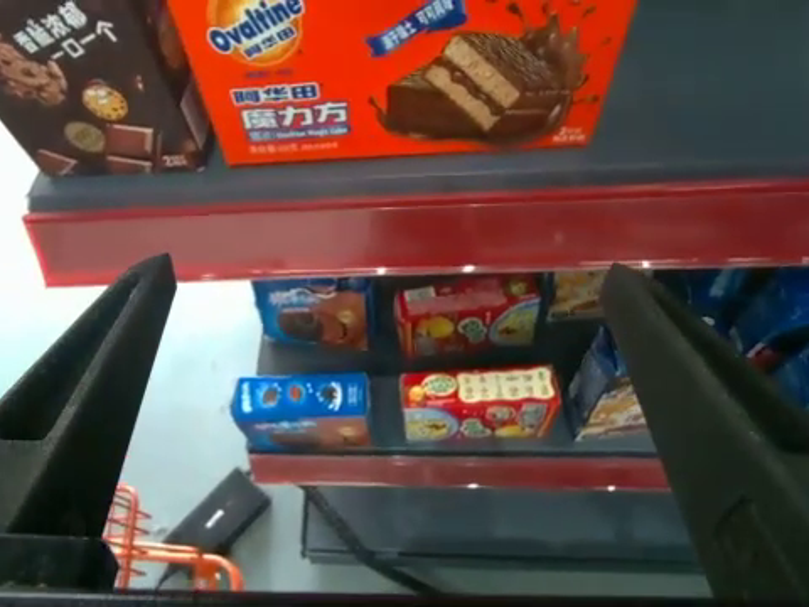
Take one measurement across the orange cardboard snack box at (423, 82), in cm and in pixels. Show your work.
Real size ~ 17.5 cm
Edge pixels: (198, 82), (609, 82)
Size in pixels = 609 - 198 = 411 px
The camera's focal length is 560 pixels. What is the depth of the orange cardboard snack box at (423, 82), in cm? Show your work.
Depth = focal length * real size / size in pixels = 560 * 17.5 / 411 = 23.8 cm
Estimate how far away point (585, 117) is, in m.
0.244
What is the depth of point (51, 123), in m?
0.261
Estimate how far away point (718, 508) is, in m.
0.087
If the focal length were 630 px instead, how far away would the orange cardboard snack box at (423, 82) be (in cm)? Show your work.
Depth = focal length * real size / size in pixels = 630 * 17.5 / 411 = 26.8 cm
